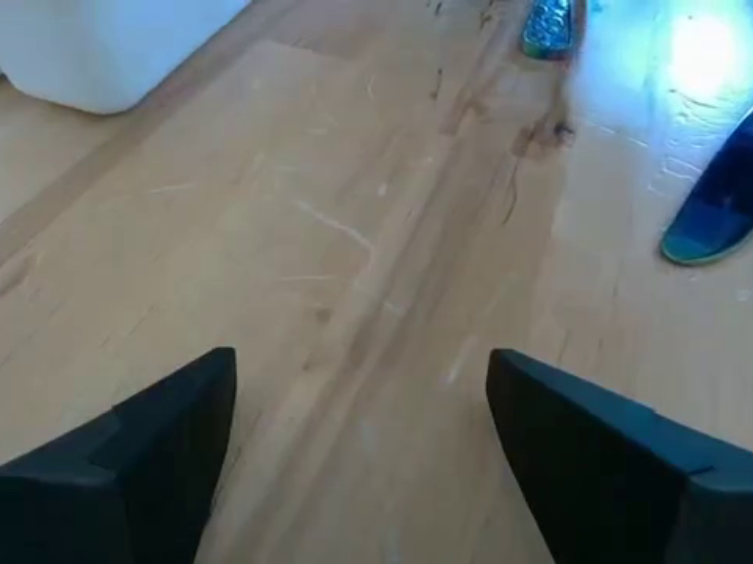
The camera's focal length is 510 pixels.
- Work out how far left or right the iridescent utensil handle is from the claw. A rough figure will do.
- Right: 9 cm
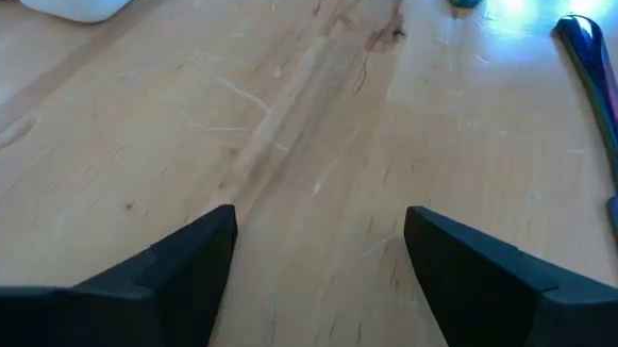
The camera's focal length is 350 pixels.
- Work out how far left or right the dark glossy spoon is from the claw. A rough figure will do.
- Right: 15 cm
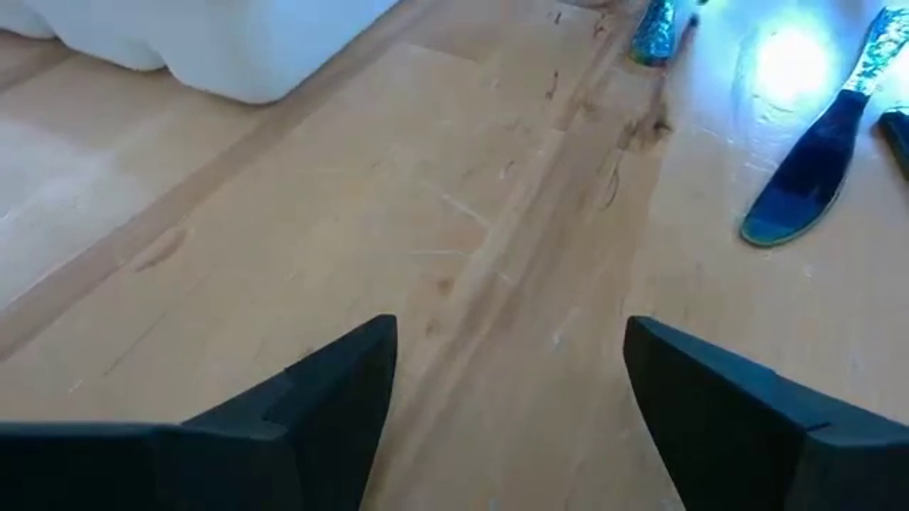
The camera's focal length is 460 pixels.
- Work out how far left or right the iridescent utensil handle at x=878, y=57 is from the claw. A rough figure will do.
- Right: 19 cm
